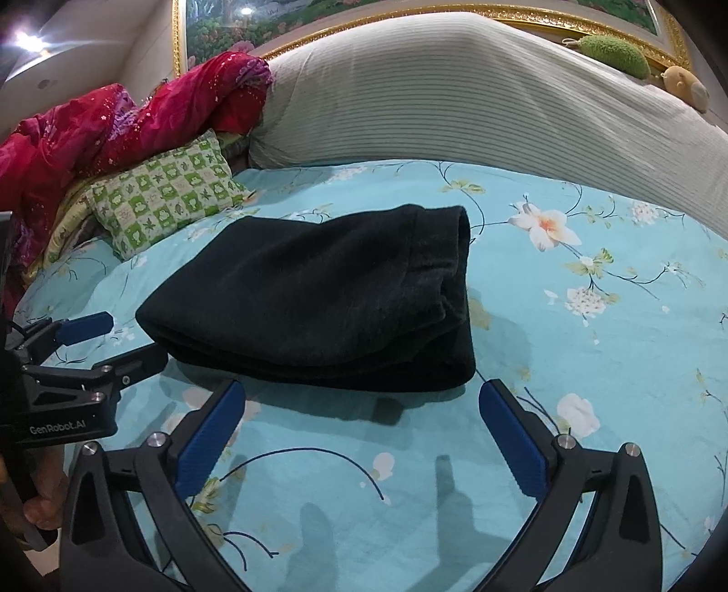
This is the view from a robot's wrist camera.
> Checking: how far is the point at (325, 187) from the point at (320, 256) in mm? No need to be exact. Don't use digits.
three hundred sixty-four millimetres
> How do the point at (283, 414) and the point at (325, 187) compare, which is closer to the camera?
the point at (283, 414)
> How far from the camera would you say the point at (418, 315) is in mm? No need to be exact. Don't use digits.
one hundred twenty-two millimetres
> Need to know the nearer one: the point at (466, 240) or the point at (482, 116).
the point at (466, 240)
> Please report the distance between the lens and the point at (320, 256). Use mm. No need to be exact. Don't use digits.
one hundred eighty-seven millimetres
